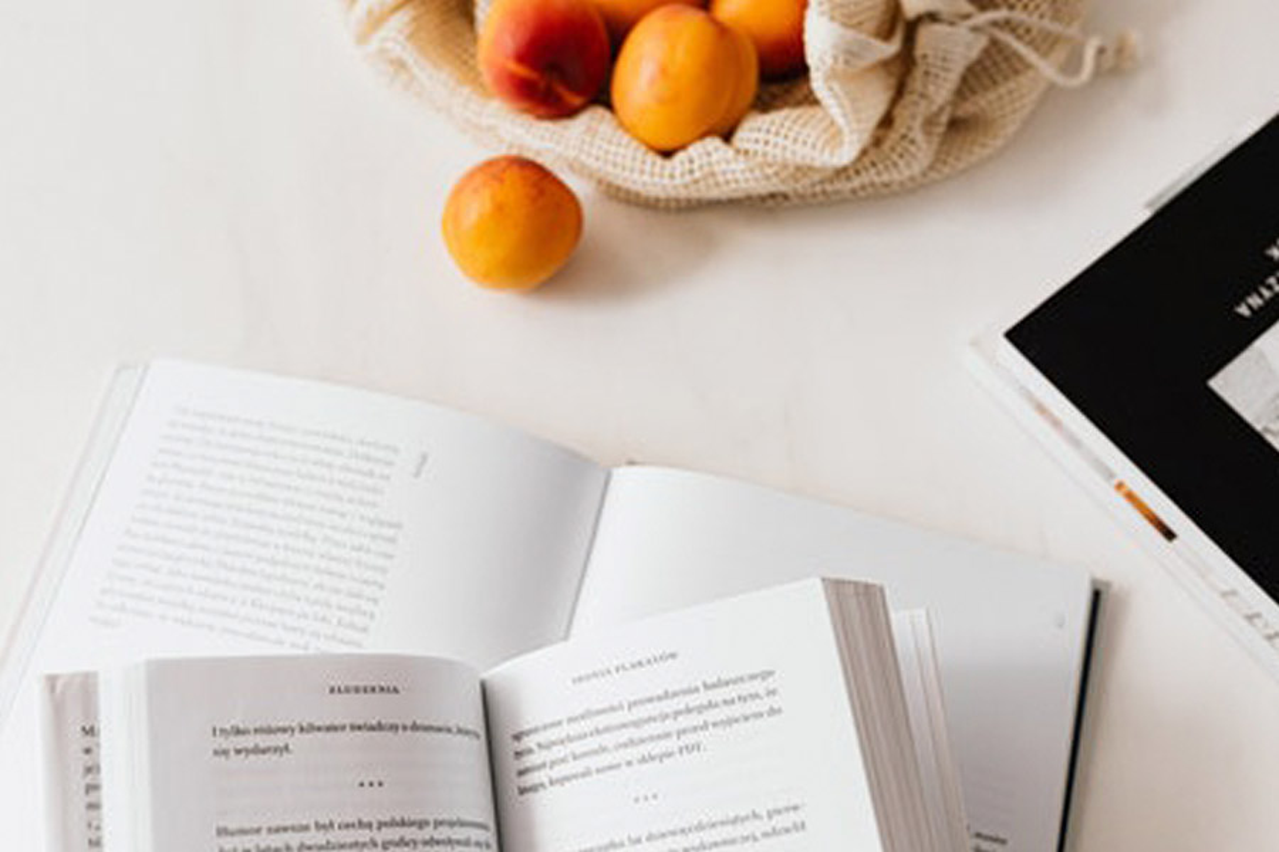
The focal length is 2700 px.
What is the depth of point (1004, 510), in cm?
92.8
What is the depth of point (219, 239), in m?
0.97
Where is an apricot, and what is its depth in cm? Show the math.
Pixel: (510, 223)
Edges: (442, 227), (580, 220)
Size in pixels = √((580 − 442)² + (227 − 220)²) = 138 px
Actual size ≈ 4.8 cm
Distance from the camera = focal length × actual size / size in pixels = 2700 × 4.8 / 138 = 93.9 cm
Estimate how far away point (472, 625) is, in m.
0.88
